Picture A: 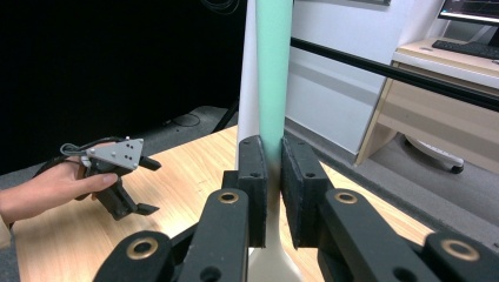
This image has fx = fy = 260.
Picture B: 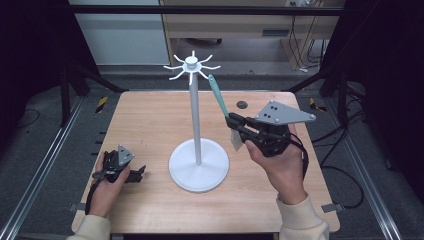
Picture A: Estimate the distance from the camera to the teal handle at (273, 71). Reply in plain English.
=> Somewhere near 3.3 in.
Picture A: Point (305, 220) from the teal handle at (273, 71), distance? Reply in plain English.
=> My estimate is 1.9 in.
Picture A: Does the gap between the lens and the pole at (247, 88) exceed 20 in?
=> no
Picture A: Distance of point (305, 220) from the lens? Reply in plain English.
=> The depth is 3.1 in.
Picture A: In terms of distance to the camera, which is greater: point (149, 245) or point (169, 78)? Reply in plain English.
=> My answer is point (169, 78).
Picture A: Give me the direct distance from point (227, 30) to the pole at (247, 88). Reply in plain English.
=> I get 72.0 in.
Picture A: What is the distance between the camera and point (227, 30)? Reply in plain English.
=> Point (227, 30) sits about 72.4 in away.
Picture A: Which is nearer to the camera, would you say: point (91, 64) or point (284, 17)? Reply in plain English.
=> Point (284, 17), I think.
